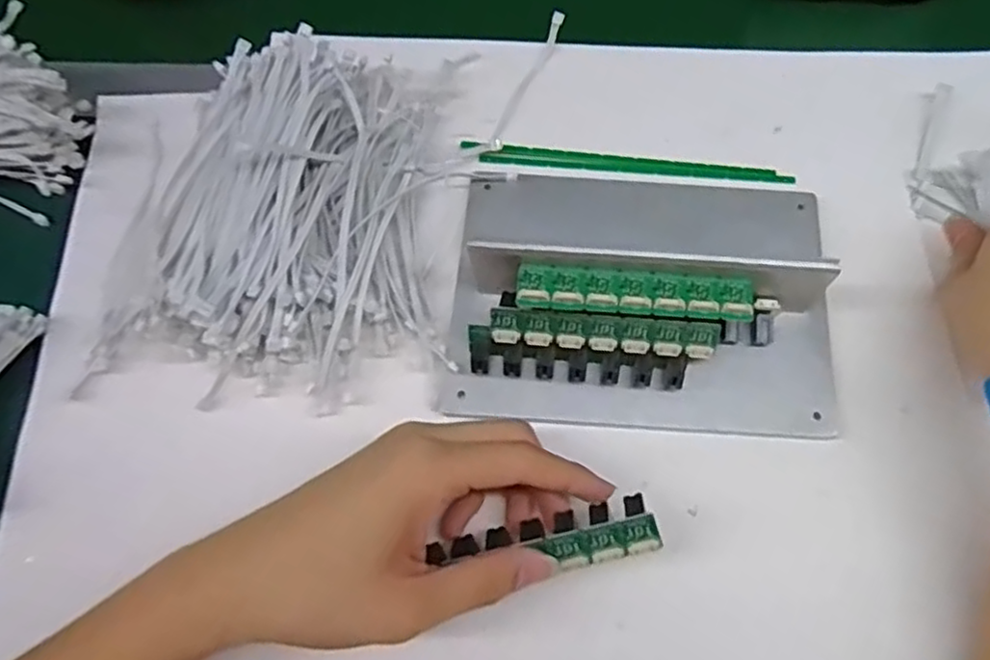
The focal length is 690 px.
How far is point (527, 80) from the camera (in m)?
0.423
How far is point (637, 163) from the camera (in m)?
0.410
